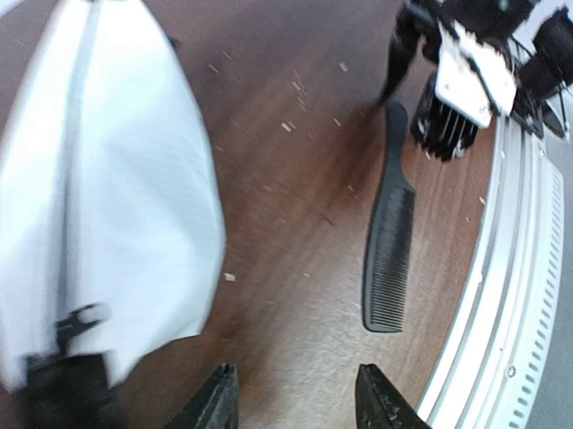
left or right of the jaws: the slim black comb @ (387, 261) right
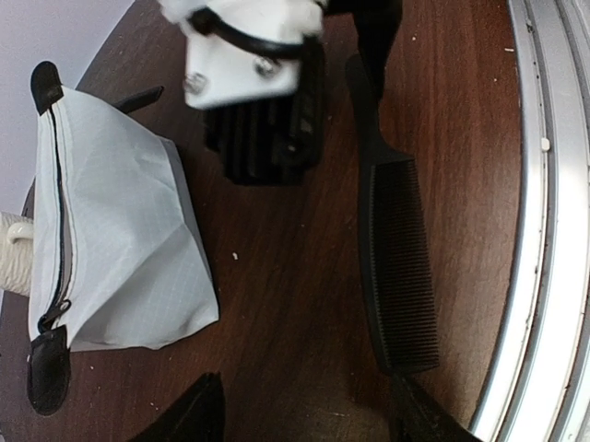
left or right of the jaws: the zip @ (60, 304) left
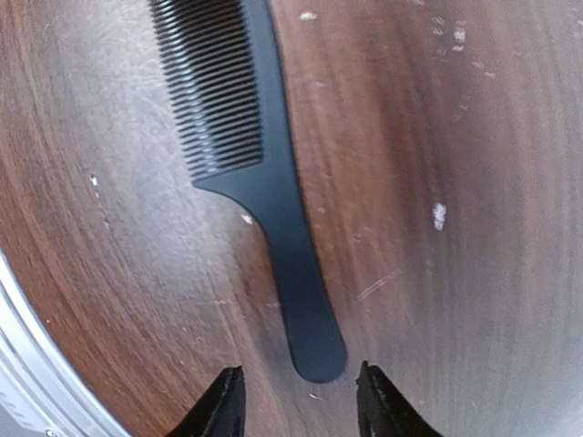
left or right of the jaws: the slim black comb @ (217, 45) left
